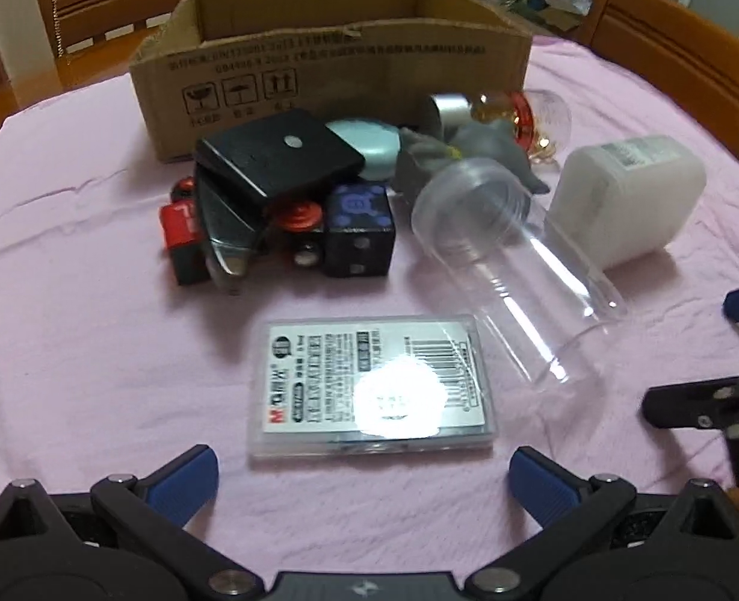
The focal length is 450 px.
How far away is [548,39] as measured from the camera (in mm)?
467

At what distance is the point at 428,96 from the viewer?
0.811 ft

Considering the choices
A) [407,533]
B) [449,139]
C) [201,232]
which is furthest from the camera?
[449,139]

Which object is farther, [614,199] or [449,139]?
[449,139]

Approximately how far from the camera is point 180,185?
0.652 feet

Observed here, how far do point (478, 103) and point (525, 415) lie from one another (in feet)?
0.60

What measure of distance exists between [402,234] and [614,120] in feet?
0.84

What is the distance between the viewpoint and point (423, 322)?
176mm

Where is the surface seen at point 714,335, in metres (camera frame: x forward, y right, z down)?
(0.190, 0.187, 0.014)

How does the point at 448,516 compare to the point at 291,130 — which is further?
the point at 291,130

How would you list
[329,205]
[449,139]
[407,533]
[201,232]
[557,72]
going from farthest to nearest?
[557,72] → [449,139] → [329,205] → [201,232] → [407,533]

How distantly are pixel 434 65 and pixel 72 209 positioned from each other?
0.806 ft

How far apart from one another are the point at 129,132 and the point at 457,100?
24.6cm

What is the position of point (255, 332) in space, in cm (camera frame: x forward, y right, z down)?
(18.2, -4.7, 1.3)

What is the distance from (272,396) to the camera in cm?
15.3

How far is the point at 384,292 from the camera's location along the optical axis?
0.20 m

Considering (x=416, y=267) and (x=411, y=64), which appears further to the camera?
(x=411, y=64)

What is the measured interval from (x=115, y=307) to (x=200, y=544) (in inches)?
6.29

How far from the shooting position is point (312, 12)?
16.10 inches

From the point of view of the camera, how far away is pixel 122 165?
0.27 meters

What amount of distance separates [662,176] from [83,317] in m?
0.29

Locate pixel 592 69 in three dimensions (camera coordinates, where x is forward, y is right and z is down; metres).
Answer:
(0.415, 0.251, -0.268)

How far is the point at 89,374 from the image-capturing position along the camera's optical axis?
0.545ft
